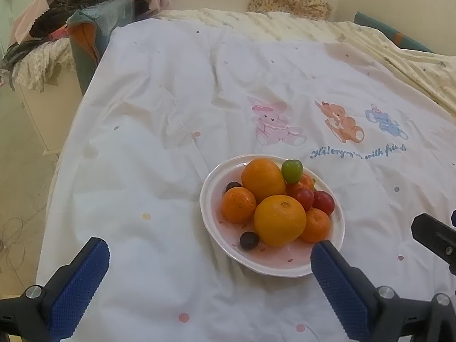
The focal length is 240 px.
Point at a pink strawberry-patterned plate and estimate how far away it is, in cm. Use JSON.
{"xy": [288, 260], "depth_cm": 26.2}
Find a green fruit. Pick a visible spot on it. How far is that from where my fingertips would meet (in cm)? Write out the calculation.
Where the fingertips would meet: at (209, 235), depth: about 13.1 cm
Green fruit: at (293, 167), depth: about 30.6 cm
Forward = object depth - fingertip depth = 30.6 - 13.1 = 17.5 cm
Right of the fingertips: about 11.1 cm
Down from the fingertips: about -4.1 cm
Total distance = sqrt(forward^2 + right^2 + down^2) = sqrt(17.5^2 + 11.1^2 + (-4.1)^2) = 21.1 cm
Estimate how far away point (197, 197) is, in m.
0.313
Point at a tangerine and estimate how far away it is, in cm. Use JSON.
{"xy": [280, 218], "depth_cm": 25.0}
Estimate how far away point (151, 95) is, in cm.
44.4
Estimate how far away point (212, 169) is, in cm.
34.9
